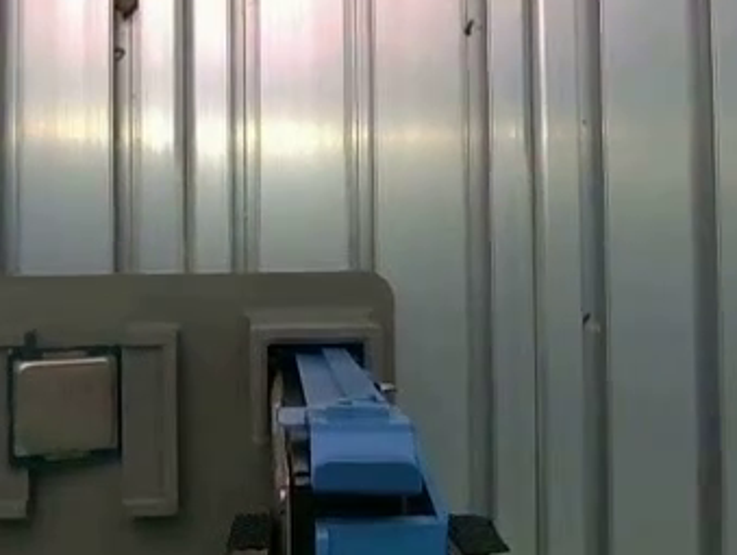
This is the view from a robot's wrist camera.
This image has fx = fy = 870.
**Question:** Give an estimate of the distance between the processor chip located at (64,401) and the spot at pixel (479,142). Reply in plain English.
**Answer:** Measured in 3D, the distance from the processor chip located at (64,401) to the spot at pixel (479,142) is 6.4 inches.

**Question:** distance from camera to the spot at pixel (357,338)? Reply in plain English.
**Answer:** The camera sees the spot at pixel (357,338) at a depth of 10.1 inches.

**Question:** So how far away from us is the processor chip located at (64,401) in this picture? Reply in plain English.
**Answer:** The camera sees the processor chip located at (64,401) at a depth of 10.5 inches.

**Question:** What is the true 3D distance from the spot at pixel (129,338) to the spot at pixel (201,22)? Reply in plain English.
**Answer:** As the crow flies, the spot at pixel (129,338) to the spot at pixel (201,22) is 4.3 inches.

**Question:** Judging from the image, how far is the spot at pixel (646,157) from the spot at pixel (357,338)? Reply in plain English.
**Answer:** In the real scene, the spot at pixel (646,157) and the spot at pixel (357,338) are separated by 4.9 inches, point to point.

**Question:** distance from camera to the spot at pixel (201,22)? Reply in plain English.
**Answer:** Relative to the camera, the spot at pixel (201,22) sits at a depth of 11.2 inches.

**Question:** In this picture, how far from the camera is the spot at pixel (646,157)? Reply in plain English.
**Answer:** From where the picture was taken, the spot at pixel (646,157) is about 12.0 inches away.

